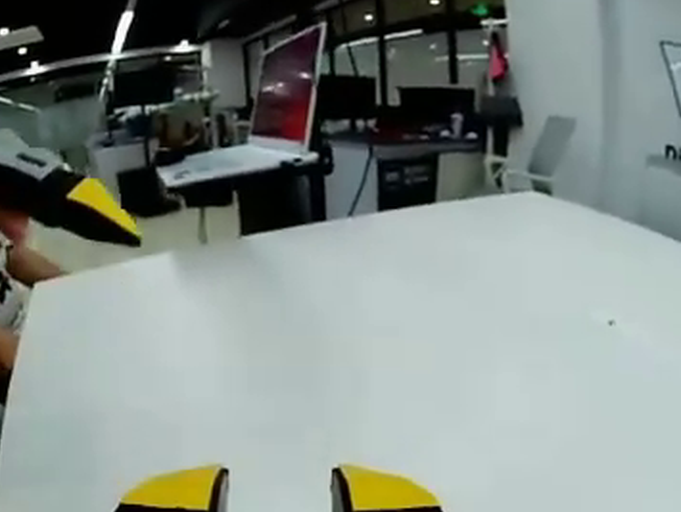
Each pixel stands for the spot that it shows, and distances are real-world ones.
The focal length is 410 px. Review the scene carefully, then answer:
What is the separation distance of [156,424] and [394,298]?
283 millimetres

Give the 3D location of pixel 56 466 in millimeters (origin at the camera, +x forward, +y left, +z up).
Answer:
(195, 185, -143)

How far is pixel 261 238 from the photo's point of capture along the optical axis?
0.62 meters

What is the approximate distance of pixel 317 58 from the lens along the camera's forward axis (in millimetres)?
611

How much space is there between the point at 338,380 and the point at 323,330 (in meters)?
0.08

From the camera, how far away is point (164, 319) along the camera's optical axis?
0.39 meters

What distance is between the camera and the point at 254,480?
0.709ft

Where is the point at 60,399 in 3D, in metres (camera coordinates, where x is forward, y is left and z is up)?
(0.255, 0.222, -0.118)

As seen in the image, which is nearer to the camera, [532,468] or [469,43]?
[532,468]

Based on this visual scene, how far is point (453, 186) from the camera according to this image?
2229mm

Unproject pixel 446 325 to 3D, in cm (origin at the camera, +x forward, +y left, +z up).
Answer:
(39.6, -10.7, -6.8)

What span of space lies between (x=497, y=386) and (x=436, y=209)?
54.0 centimetres

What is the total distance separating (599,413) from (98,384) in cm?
41.5

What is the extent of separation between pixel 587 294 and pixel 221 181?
0.56 m

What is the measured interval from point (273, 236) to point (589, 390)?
491 millimetres

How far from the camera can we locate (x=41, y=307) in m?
0.39

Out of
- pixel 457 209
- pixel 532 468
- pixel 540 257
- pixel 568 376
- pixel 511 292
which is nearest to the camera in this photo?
pixel 532 468

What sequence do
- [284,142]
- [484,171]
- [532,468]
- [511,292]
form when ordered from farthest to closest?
[484,171] > [284,142] > [511,292] > [532,468]

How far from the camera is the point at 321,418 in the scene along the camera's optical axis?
0.890ft

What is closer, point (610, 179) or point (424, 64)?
point (610, 179)

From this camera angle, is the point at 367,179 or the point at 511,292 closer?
the point at 511,292

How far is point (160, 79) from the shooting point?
2.77 meters

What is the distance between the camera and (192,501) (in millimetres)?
75
